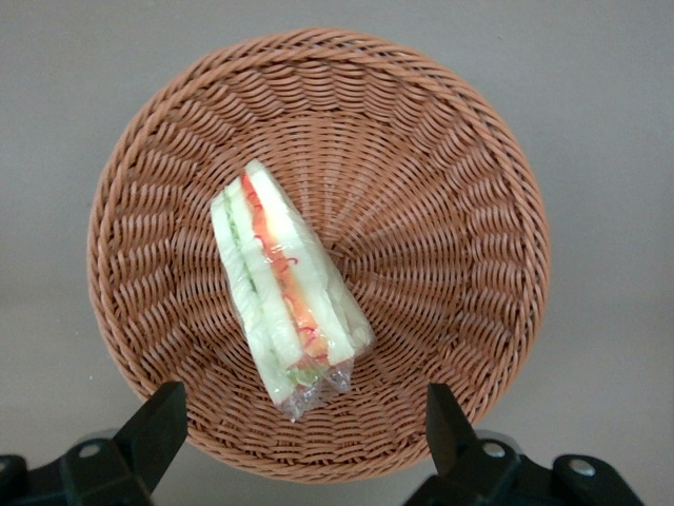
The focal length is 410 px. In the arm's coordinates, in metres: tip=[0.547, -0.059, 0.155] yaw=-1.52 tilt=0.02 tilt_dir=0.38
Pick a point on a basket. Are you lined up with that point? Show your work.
Basket: at (421, 242)
Spot straight below the gripper: (313, 361)
Error right in the picture: about 0.070 m
Error up in the picture: about 0.043 m
Picture right, in the arm's axes = (cos(yaw), sin(yaw)) = (cos(-1.52), sin(-1.52)) = (0.051, -0.999)
Picture up, in the arm's axes = (-sin(yaw), cos(yaw)) = (0.999, 0.051)
Move = error right * picture right + error up * picture up = 0.070 * (0.051, -0.999) + 0.043 * (0.999, 0.051) = (0.047, -0.068) m
Target = tip + move = (0.547, -0.059) + (0.047, -0.068) = (0.594, -0.127) m
Length of the move = sqrt(0.047^2 + (-0.068)^2) = 0.083 m
Lined up (within 0.02 m)? 0.083 >= 0.02, so no
